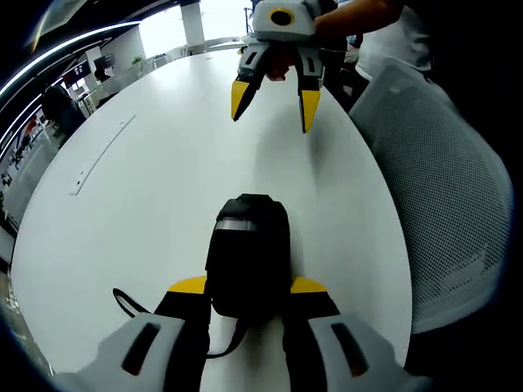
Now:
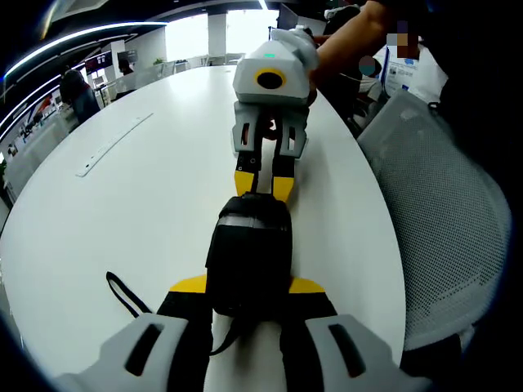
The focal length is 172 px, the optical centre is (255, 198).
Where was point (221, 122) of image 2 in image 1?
[210, 112]
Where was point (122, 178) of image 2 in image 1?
[115, 189]
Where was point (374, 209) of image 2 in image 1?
[375, 192]
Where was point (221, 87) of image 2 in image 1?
[204, 76]
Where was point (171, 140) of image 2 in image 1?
[158, 140]
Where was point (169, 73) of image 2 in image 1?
[150, 70]
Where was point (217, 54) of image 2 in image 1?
[196, 42]
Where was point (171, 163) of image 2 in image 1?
[160, 166]
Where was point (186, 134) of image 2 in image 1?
[173, 132]
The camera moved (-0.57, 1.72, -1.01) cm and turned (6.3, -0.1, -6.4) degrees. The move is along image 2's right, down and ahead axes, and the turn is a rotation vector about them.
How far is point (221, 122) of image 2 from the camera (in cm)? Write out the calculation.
In image 1: (210, 112)
Lens distortion: too large to triangulate
Estimated depth ≈ 35.9 cm
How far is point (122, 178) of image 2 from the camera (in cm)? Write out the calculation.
In image 1: (115, 189)
Lens distortion: too large to triangulate
Estimated depth ≈ 22.8 cm
